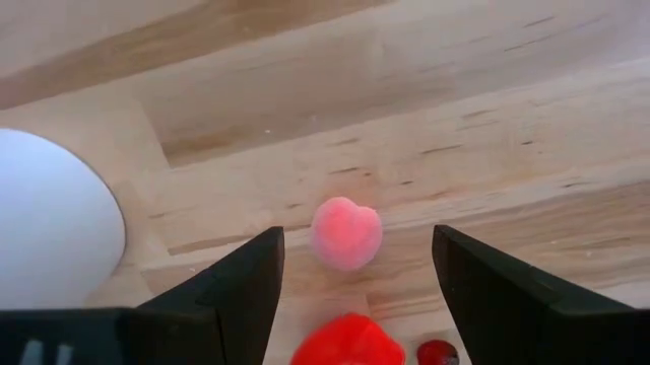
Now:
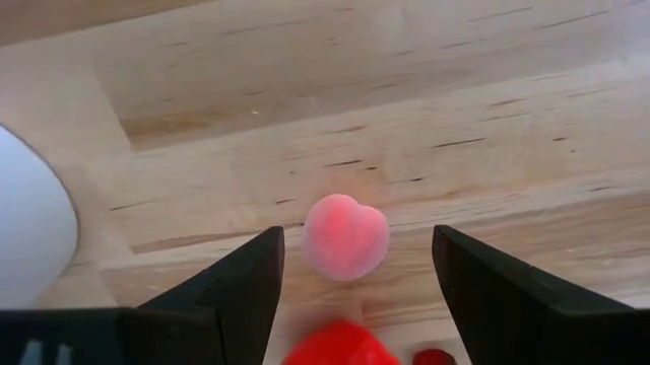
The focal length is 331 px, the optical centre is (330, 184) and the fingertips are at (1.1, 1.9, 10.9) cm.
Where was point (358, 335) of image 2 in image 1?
[365, 326]
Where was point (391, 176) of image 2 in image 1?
[384, 181]
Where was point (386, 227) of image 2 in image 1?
[380, 225]
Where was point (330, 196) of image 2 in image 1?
[332, 199]
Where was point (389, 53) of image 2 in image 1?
[375, 77]
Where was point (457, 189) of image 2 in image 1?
[443, 190]
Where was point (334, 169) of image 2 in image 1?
[335, 176]
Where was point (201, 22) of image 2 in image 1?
[223, 63]
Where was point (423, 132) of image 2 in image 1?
[409, 141]
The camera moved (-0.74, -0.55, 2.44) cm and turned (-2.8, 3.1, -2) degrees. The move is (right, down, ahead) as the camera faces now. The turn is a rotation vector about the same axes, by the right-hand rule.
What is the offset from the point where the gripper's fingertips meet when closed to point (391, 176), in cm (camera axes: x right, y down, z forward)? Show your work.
In image 1: (384, 181)
Lens distortion: small
Corrected for the turn = (384, 181) rotated by (2.8, -3.1, 2) degrees = (366, 166)
Shift in x = 366 - 391 = -25 px
Pixels from centre = 366 - 330 = 36 px
Depth = (focal length · move right - pixels from centre · move ahead) / shift = (331 · (-0.74) - 36 · 2.44) / (-25) = (-244.94 - 87.84) / (-25) = -332.78 / (-25) = 13.3 cm
Right of the camera = (x - centre x) · depth / focal length = (391 - 330) · 13.3 / 331 = 2.5 cm
Down from the camera = (y - centre y) · depth / focal length = (176 - 184) · 13.3 / 331 = -0.3 cm
From the fingertips = (right, down, depth) - fingertips = (2.5, -0.3, 13.3) - (1.1, 1.9, 10.9) = (1.4, -2.2, 2.4) cm
Between the fingers? no
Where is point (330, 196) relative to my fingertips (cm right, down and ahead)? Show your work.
In image 1: (332, 199)
Lens distortion: small
Corrected for the turn = (332, 199) rotated by (2.8, -3.1, 2) degrees = (314, 183)
Shift in x = 314 - 330 = -16 px
Pixels from centre = 314 - 330 = -16 px
Depth = (focal length · move right - pixels from centre · move ahead) / shift = (331 · (-0.74) - (-16) · 2.44) / (-16) = (-244.94 - (-39.04)) / (-16) = -205.9 / (-16) = 12.9 cm
Right of the camera = (x - centre x) · depth / focal length = (330 - 330) · 12.9 / 331 = 0.0 cm
Down from the camera = (y - centre y) · depth / focal length = (196 - 184) · 12.9 / 331 = 0.5 cm
From the fingertips = (right, down, depth) - fingertips = (0.0, 0.5, 12.9) - (1.1, 1.9, 10.9) = (-1.1, -1.4, 2.0) cm
Between the fingers? no
